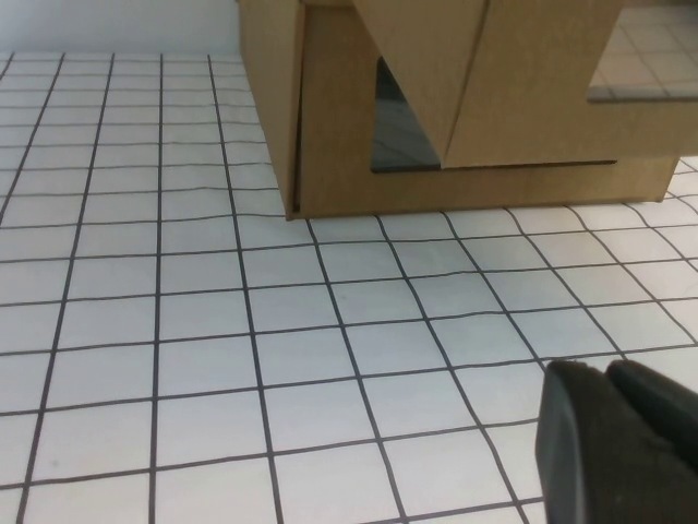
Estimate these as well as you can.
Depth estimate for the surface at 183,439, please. The distance from the camera to the surface at 183,439 is 26.9 cm.
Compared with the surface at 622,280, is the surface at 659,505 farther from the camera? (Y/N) N
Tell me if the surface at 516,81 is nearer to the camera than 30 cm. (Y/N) Y
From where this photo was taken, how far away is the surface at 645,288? Relative to the camera, the surface at 645,288 sits at a depth of 38.1 cm.
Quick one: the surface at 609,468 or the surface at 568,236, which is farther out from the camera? Between the surface at 568,236 and the surface at 609,468, the greater distance from the camera belongs to the surface at 568,236.
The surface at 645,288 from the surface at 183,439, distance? The distance of the surface at 645,288 from the surface at 183,439 is about 26.9 cm.
